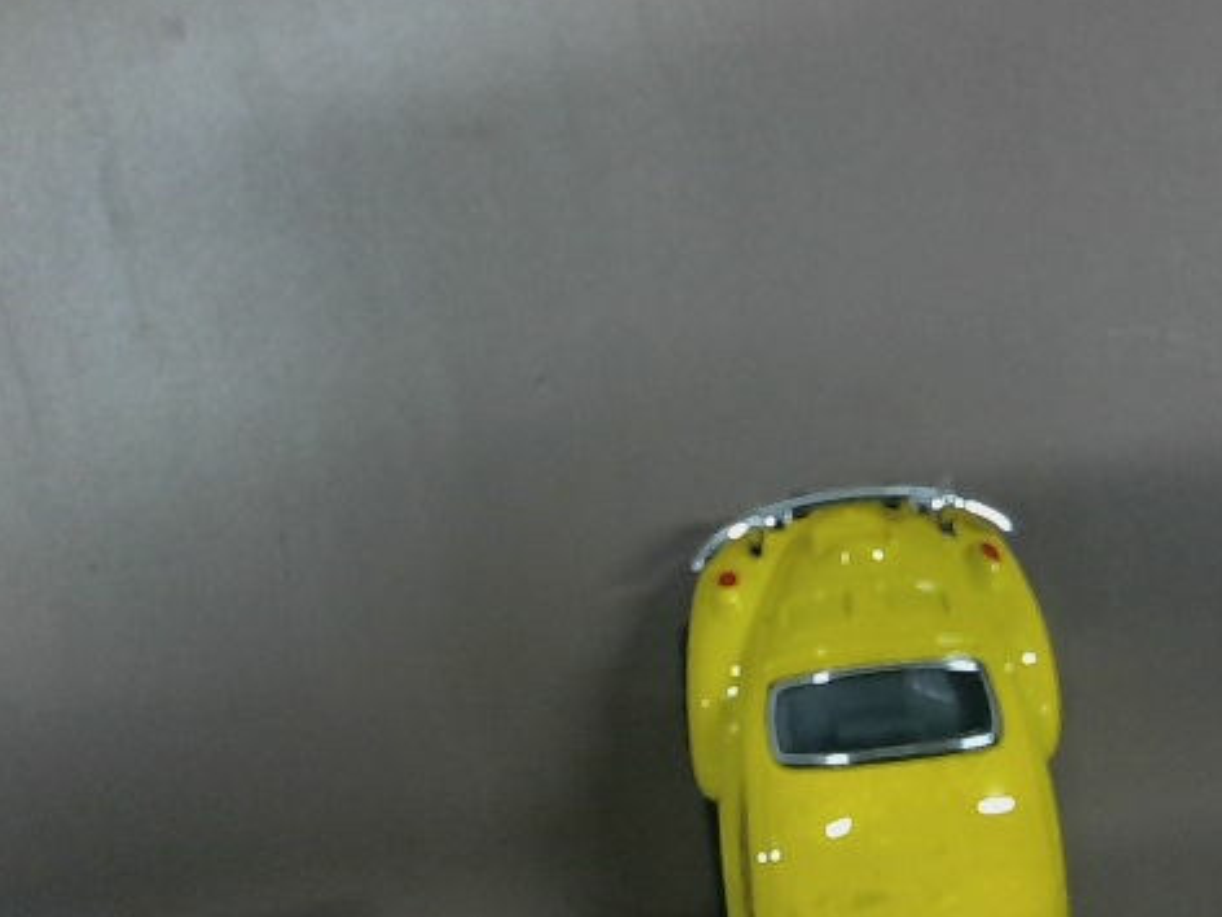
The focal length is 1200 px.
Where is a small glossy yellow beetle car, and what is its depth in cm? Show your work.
Pixel: (876, 711)
Edge pixels: (721, 837), (1054, 809)
Apparent size = sqrt((1054 - 721)^2 + (837 - 809)^2) = 334 px
Actual size: about 4.0 cm
Distance from the camera = focal length * actual size / apparent size = 1200 * 4.0 / 334 = 14.4 cm
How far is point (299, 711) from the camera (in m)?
0.171
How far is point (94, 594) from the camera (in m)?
0.169
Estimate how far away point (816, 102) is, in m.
0.159
